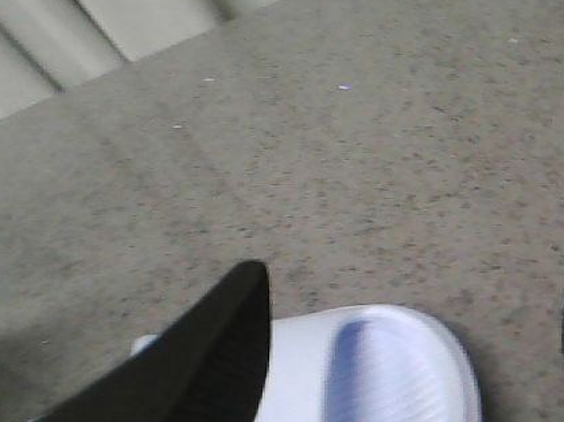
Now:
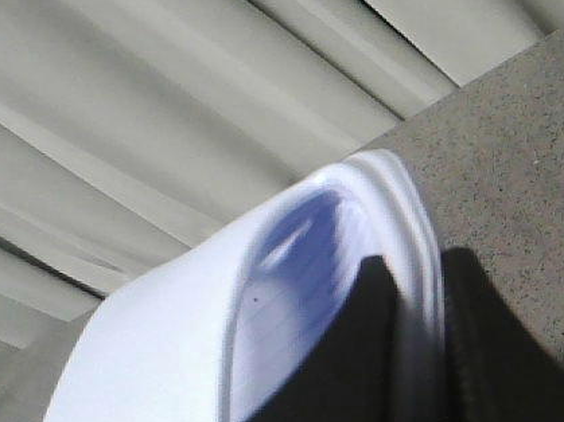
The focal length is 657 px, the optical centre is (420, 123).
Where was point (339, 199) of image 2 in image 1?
moved
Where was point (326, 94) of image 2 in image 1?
out of view
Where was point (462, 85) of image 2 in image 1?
[130, 60]
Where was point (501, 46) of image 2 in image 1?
[175, 25]
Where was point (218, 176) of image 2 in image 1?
out of view
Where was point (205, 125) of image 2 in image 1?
out of view
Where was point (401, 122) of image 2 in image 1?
[58, 93]
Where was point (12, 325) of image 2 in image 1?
out of view
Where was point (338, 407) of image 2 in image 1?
on the gripper
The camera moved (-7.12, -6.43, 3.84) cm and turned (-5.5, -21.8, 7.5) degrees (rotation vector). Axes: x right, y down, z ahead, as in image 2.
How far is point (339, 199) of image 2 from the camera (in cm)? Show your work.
Match in image 1: it moved, so can't triangulate
Estimated depth: about 14.2 cm
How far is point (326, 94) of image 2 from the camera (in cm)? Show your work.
Match in image 1: out of view, so can't triangulate
Estimated depth: about 65.6 cm
